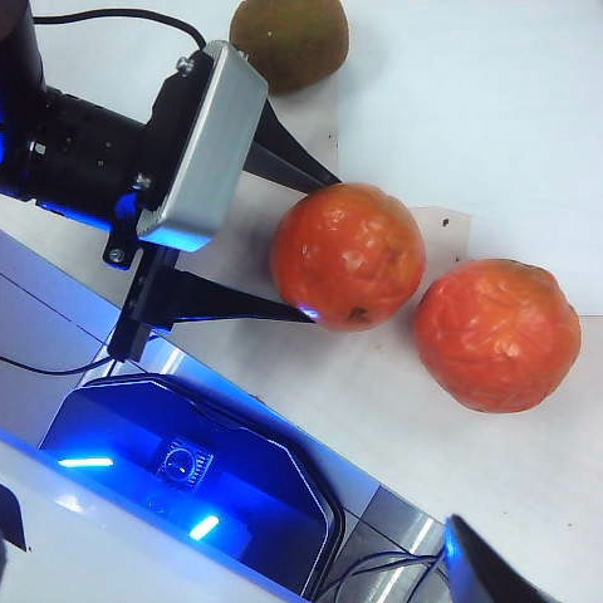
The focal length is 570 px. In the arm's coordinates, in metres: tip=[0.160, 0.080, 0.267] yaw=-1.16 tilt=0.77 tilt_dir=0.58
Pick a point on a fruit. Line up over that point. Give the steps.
Fruit: pixel (498, 325)
Spot straight below the gripper: (331, 450)
Gap right in the picture ≈ 0.080 m
Gap up in the picture ≈ 0.061 m
Picture right, in the arm's axes = (cos(yaw), sin(yaw)) = (cos(-1.16), sin(-1.16)) = (0.399, -0.917)
Picture up, in the arm's axes = (-sin(yaw), cos(yaw)) = (0.917, 0.399)
Move = gap right * picture right + gap up * picture up = 0.080 * (0.399, -0.917) + 0.061 * (0.917, 0.399) = (0.088, -0.049) m
Target = tip + move = (0.160, 0.080) + (0.088, -0.049) = (0.248, 0.031) m
Length of the move = sqrt(0.088^2 + (-0.049)^2) = 0.101 m
Lined up before the move (within 0.02 m)? 0.101 >= 0.02, so no
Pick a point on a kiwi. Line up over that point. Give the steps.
Kiwi: pixel (294, 40)
Spot straight below the gripper: (331, 450)
Gap right in the picture ≈ -0.018 m
Gap up in the picture ≈ 0.231 m
Picture right, in the arm's axes = (cos(yaw), sin(yaw)) = (cos(-1.16), sin(-1.16)) = (0.399, -0.917)
Picture up, in the arm's axes = (-sin(yaw), cos(yaw)) = (0.917, 0.399)
Move = gap right * picture right + gap up * picture up = -0.018 * (0.399, -0.917) + 0.231 * (0.917, 0.399) = (0.205, 0.109) m
Target = tip + move = (0.160, 0.080) + (0.205, 0.109) = (0.365, 0.189) m
Length of the move = sqrt(0.205^2 + 0.109^2) = 0.232 m
Lined up before the move (within 0.02 m)? 0.232 >= 0.02, so no
